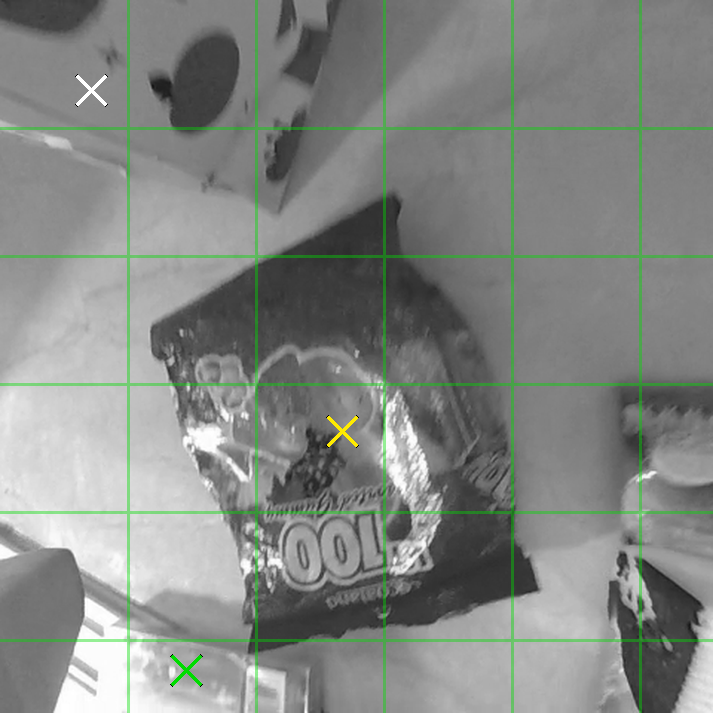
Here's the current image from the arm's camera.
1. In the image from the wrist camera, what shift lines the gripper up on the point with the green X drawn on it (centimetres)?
left 8.3, then down 21.9
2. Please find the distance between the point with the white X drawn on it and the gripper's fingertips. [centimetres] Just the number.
15.6
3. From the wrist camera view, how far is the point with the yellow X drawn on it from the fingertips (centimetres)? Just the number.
14.5
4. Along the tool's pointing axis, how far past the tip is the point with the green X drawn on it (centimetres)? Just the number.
14.0
